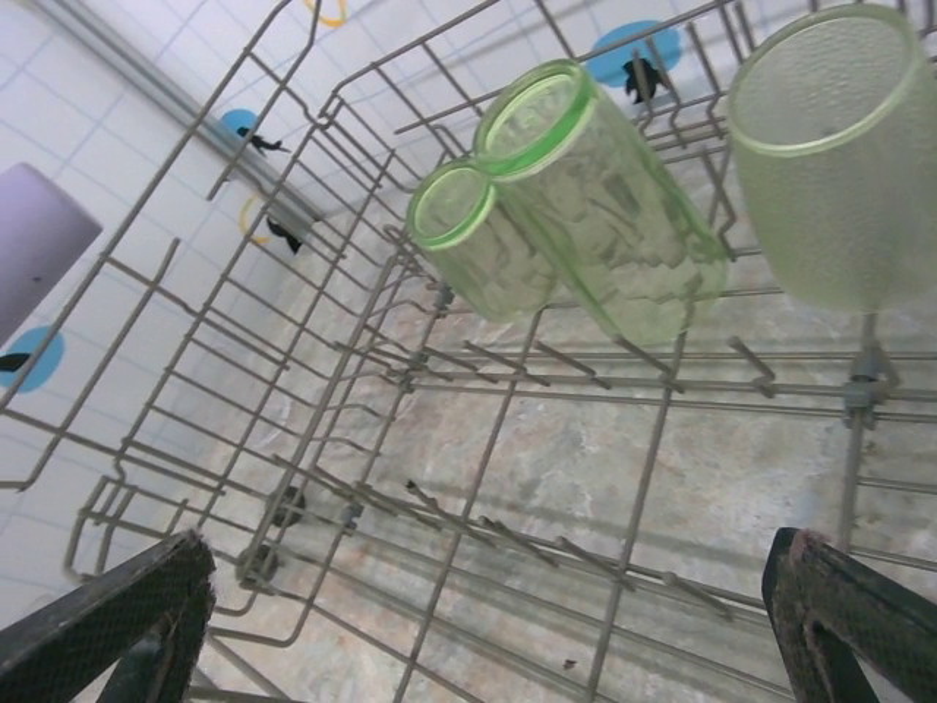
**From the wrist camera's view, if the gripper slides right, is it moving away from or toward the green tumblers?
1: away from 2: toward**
2

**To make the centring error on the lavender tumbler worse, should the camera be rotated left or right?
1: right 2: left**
1

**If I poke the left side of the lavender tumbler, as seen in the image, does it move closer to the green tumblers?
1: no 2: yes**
2

